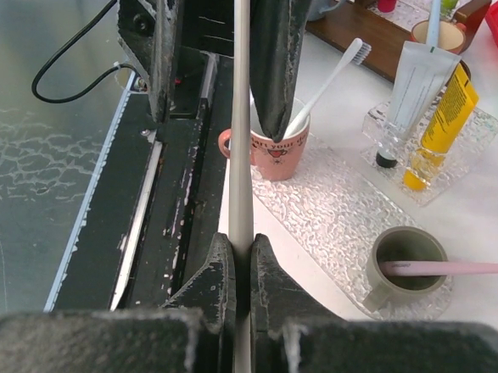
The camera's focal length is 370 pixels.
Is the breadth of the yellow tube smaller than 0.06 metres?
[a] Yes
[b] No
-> a
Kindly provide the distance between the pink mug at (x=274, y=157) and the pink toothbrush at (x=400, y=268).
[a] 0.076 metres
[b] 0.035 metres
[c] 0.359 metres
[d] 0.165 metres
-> d
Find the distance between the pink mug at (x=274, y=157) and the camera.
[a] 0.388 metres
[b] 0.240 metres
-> a
